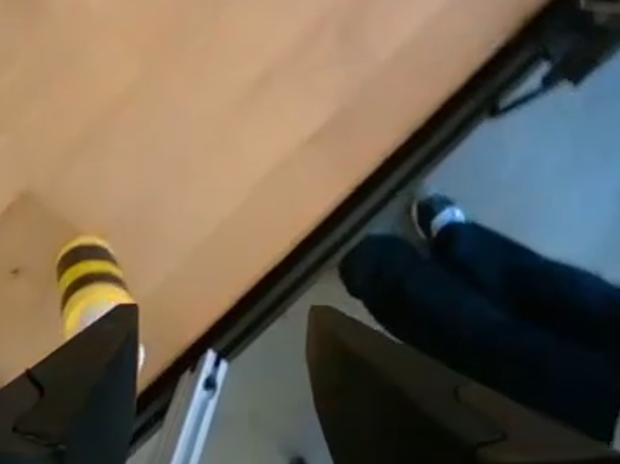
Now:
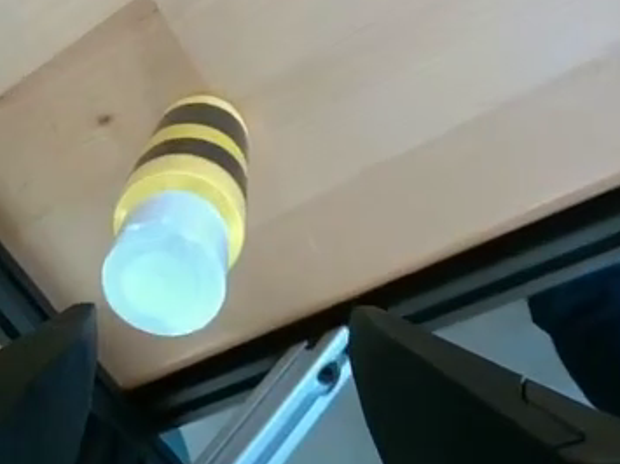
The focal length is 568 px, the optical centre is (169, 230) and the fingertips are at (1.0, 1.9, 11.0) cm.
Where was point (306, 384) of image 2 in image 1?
[198, 396]
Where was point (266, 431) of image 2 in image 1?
[181, 441]
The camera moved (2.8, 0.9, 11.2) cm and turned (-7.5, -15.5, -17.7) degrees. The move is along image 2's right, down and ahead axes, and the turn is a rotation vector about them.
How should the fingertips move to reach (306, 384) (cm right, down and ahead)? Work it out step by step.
Match in image 1: (198, 396)
Lens distortion: small
Without the rotation = (198, 396) rotated by (7.5, 15.5, 17.7) degrees = (310, 348)
Parallax in y = 348 − 384 = -36 px
Pixels from centre = 348 − 230 = 118 px
Depth = (focal length × move down − pixels from centre × move ahead) / parallax = (568 × 0.9 − 118 × 11.2) / (-36) = (511.2 − 1321.6) / (-36) = -810.4 / (-36) = 22.5 cm
Right of the camera = (x − centre x) × depth / focal length = (306 − 169) × 22.5 / 568 = 5.4 cm
Down from the camera = (y − centre y) × depth / focal length = (384 − 230) × 22.5 / 568 = 6.1 cm
From the fingertips = (right, down, depth) − fingertips = (5.4, 6.1, 22.5) − (1.0, 1.9, 11.0) = (4.4, 4.2, 11.5) cm
Is that point where the fingertips would close? no
